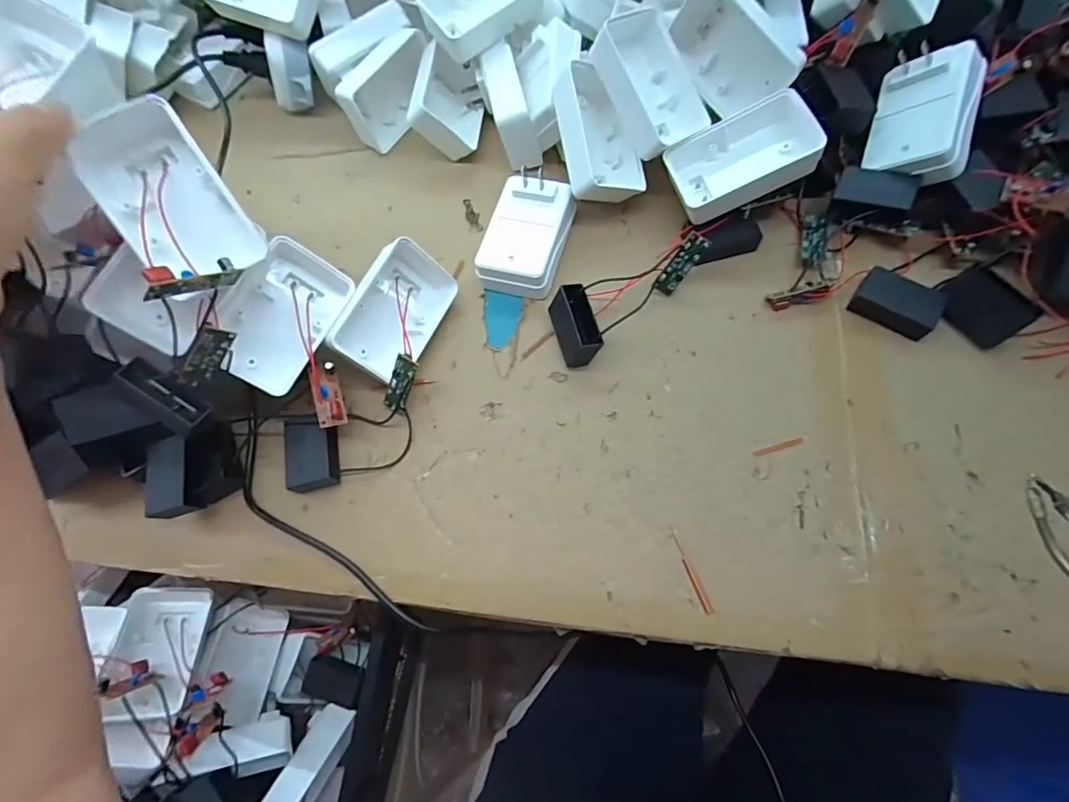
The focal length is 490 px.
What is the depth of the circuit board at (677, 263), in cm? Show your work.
Endpoints: (702, 235), (661, 293)
Actual span ≈ 4.9 cm
Span in pixels = √((702 − 661)² + (293 − 235)²) = 71 px
Distance = focal length × actual span / span in pixels = 490 × 4.9 / 71 = 33.8 cm
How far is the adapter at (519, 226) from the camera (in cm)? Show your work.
Endpoints: (540, 169), (500, 292)
Actual span ≈ 9.6 cm
Span in pixels = √((540 − 500)² + (292 − 169)²) = 129 px
Distance = focal length × actual span / span in pixels = 490 × 9.6 / 129 = 36.5 cm
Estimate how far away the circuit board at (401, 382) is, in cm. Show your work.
Endpoints: (409, 355), (392, 410)
Actual span ≈ 3.8 cm
Span in pixels = √((409 − 392)² + (410 − 355)²) = 58 px
Distance = focal length × actual span / span in pixels = 490 × 3.8 / 58 = 32.1 cm
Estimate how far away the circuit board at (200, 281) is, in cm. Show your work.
Endpoints: (147, 285), (244, 271)
Actual span ≈ 4.9 cm
Span in pixels = √((244 − 147)² + (285 − 271)²) = 98 px
Distance = focal length × actual span / span in pixels = 490 × 4.9 / 98 = 24.5 cm
